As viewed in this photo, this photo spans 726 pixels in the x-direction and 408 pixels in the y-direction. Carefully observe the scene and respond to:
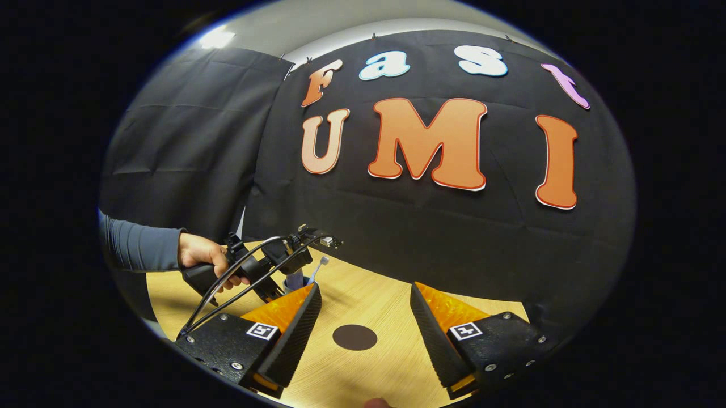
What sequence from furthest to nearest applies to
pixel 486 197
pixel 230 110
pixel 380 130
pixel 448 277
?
pixel 230 110
pixel 380 130
pixel 448 277
pixel 486 197

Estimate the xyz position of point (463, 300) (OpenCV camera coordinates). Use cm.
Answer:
(29.1, 30.8, 42.0)

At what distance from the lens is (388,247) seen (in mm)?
559

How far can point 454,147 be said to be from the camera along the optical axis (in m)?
0.413

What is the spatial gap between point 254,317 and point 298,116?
983 millimetres

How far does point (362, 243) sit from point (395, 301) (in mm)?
252

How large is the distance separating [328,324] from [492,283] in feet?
1.475

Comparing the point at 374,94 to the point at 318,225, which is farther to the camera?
the point at 318,225

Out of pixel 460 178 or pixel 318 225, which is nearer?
pixel 460 178

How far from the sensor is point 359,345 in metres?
0.255

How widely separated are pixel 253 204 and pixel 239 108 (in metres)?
0.680

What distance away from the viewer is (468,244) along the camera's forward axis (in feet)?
1.383

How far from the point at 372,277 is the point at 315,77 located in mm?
1150

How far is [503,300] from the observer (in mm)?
362

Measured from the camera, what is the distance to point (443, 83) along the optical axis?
0.393m

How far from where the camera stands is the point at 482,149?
14.72 inches

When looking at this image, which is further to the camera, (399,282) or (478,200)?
(399,282)

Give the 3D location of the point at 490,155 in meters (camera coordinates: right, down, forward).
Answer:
(0.319, -0.157, 0.365)

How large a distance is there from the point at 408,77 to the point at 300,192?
701mm

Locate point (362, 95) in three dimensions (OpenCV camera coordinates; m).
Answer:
(-0.015, -0.496, 0.565)

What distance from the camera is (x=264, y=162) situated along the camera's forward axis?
0.876 metres

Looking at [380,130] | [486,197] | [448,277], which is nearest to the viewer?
[486,197]

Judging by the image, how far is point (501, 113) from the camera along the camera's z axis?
31.9 cm
